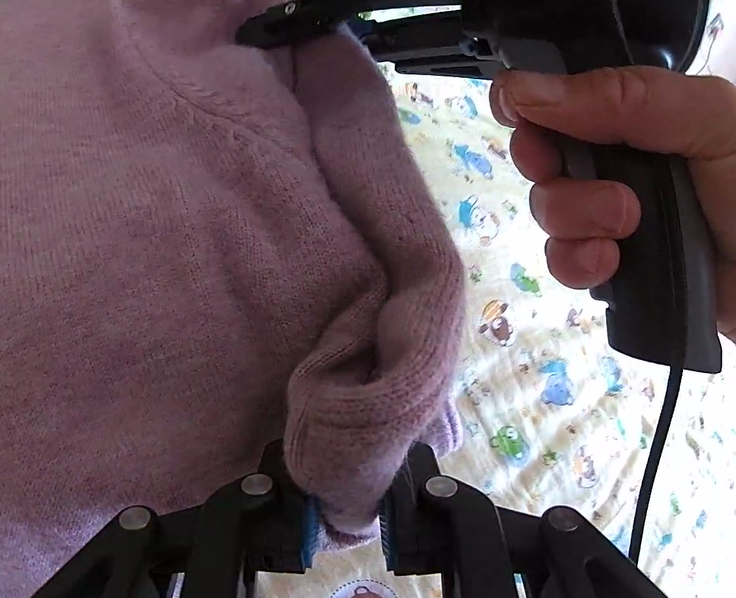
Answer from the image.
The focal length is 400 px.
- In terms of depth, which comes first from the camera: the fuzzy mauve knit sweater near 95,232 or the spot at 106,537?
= spot at 106,537
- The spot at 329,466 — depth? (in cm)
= 8.2
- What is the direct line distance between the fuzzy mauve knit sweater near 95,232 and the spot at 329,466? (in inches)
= 4.2
